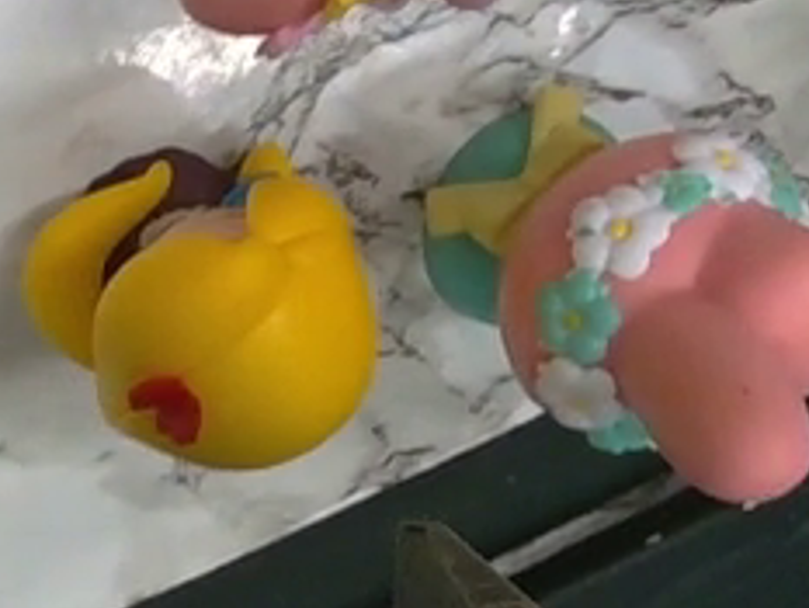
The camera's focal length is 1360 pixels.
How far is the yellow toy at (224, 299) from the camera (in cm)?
16.1
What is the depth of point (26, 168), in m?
0.193
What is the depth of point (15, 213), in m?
0.195
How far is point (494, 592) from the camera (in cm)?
12.0
